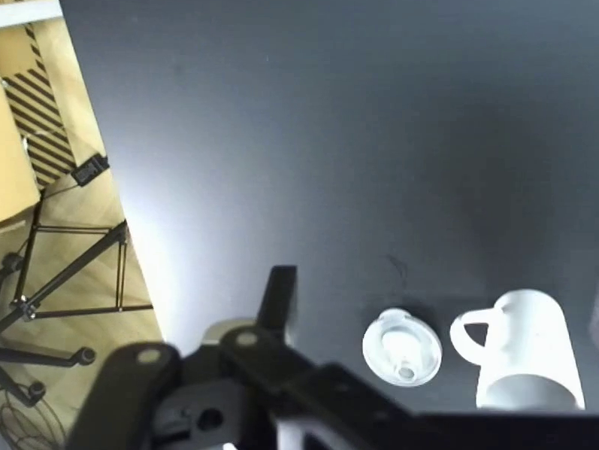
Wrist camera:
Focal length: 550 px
**Question:** The point at (258, 357) — depth, in mm?
**Answer:** about 110 millimeters

**Question:** Please determine whether the point at (409, 71) is closer to the camera than the point at (221, 297). Yes or no?
**Answer:** yes

**Question:** Is the point at (47, 210) at less than 4000 millimeters from the camera? Yes or no?
**Answer:** yes

**Question:** Find the distance between the point at (24, 127) and the camera. Report lengths in mm.
**Answer:** about 1501 millimeters

**Question:** Any idea how far the point at (409, 71) is from the point at (24, 127), in mm?
**Answer:** about 1313 millimeters

**Question:** At what distance from the camera does the point at (354, 323) appear, in mm?
**Answer:** about 629 millimeters

**Question:** Work out how far the point at (377, 250) is from the camera's viewpoint. Report lengths in mm.
**Answer:** about 571 millimeters

